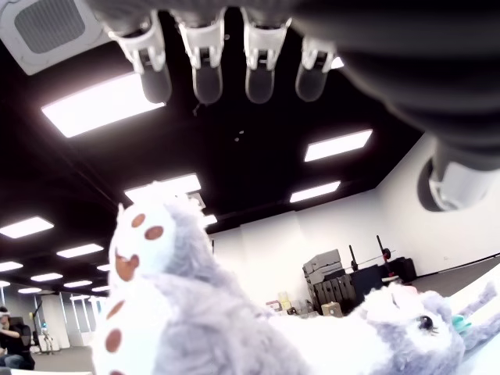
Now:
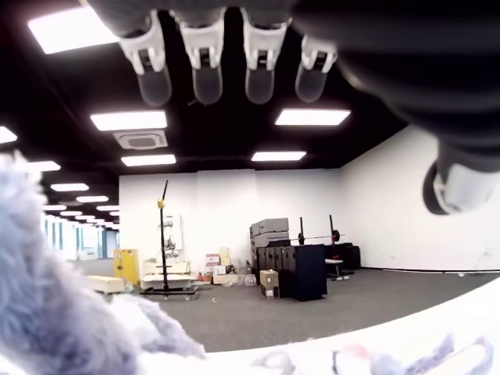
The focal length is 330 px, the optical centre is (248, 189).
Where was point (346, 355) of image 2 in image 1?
[401, 291]
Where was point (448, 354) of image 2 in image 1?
[492, 298]
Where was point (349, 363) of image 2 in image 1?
[405, 295]
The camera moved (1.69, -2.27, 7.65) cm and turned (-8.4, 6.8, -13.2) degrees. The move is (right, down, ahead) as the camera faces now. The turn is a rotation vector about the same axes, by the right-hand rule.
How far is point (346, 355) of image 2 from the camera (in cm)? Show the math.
Match in image 1: (401, 291)
Lens distortion: too large to triangulate
Depth: about 13.8 cm
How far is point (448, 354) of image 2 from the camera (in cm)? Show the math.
Match in image 1: (492, 298)
Lens distortion: too large to triangulate
Depth: about 22.2 cm
